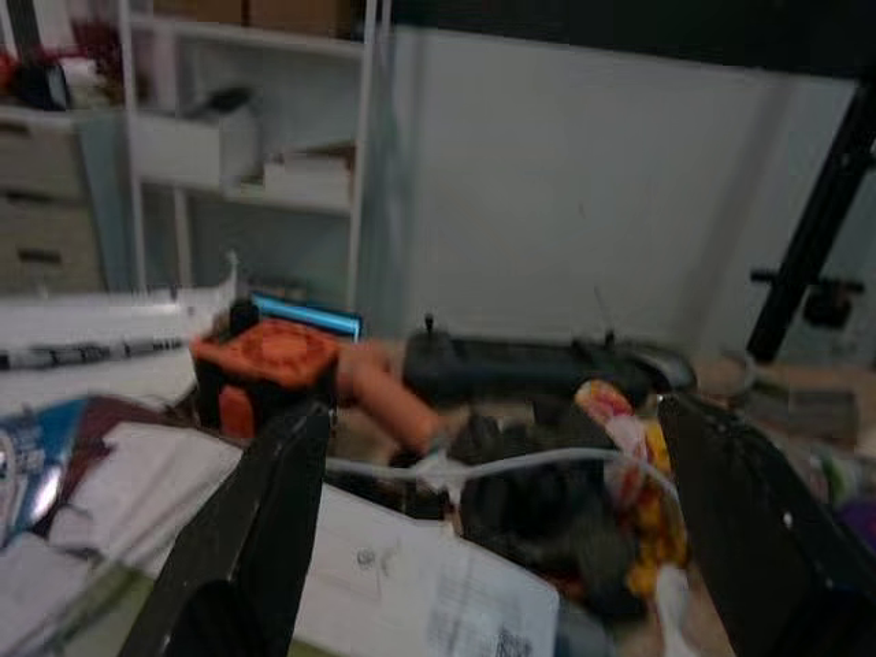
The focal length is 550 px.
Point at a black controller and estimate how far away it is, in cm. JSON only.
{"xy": [448, 370], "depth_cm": 43.2}
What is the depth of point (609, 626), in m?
0.289
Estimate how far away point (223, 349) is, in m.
0.334
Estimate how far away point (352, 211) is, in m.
1.204
